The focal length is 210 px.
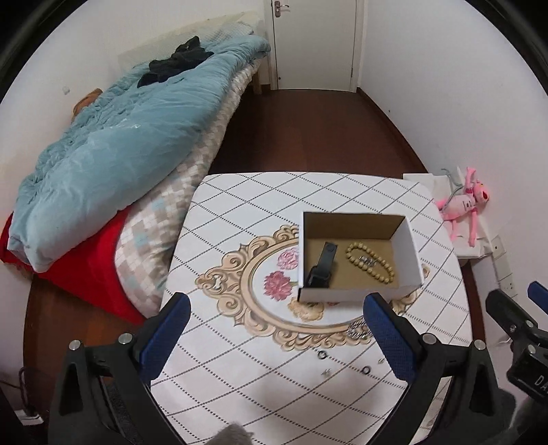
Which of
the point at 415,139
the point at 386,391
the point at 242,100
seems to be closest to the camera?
the point at 386,391

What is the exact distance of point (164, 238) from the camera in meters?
0.395

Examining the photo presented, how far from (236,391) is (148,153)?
0.463 meters

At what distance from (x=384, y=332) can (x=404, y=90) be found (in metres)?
1.592

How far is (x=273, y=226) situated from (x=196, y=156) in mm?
320

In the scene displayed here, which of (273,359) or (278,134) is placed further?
(278,134)

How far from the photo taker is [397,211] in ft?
1.264

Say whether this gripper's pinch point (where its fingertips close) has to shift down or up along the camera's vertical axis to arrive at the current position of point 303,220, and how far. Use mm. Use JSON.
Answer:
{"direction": "up", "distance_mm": 52}

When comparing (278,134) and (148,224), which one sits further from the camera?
(278,134)

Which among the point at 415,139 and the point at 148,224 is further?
the point at 415,139

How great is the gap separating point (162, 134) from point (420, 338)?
1.720 ft

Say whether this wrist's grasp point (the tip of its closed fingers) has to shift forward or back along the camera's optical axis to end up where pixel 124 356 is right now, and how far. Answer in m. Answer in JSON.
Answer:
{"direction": "back", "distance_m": 0.079}

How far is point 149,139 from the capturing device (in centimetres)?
36.6

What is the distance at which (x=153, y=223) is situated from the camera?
1.241ft

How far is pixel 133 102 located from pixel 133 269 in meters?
0.998

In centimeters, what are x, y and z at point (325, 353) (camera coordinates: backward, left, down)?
(-25.9, -7.2, 17.2)

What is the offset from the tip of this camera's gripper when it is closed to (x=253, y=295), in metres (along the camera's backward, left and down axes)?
(-0.183, 0.034, 0.062)

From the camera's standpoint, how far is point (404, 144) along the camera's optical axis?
3.858ft

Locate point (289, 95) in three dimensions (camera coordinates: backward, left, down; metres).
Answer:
(-1.743, -0.142, -1.345)

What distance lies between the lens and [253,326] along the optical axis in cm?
28.6

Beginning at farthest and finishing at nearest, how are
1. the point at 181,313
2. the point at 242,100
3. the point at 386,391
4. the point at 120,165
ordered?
the point at 242,100, the point at 120,165, the point at 386,391, the point at 181,313

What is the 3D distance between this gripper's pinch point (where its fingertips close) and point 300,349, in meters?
0.190

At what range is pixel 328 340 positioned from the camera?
0.268 metres

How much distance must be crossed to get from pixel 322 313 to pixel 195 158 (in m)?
0.482

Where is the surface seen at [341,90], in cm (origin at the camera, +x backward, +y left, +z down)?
(-180.8, -71.2, -152.4)

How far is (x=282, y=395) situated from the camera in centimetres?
22.7

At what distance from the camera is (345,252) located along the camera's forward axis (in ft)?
1.116
